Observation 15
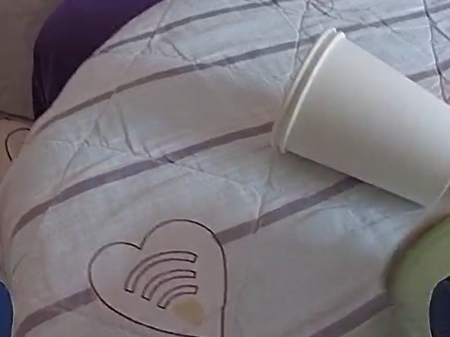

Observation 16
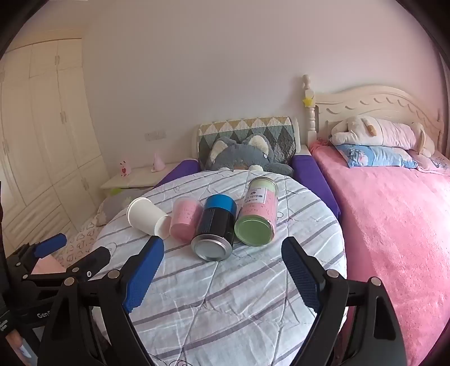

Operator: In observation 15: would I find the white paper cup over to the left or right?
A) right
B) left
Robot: A
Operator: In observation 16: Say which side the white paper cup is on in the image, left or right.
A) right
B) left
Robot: B
